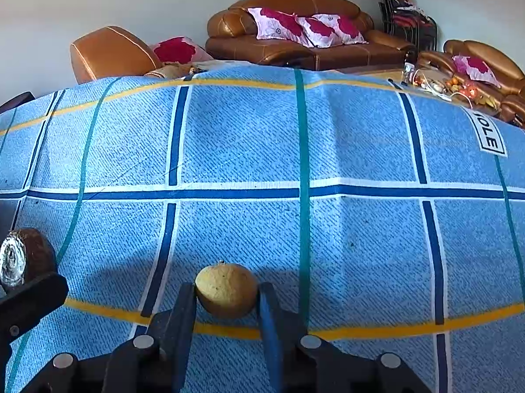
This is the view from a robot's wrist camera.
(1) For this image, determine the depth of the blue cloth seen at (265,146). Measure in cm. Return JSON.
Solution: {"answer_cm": 15.3}
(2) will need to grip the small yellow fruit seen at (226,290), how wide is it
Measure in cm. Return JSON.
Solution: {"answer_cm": 2.6}
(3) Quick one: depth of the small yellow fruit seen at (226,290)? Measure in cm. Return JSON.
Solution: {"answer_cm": 10.8}
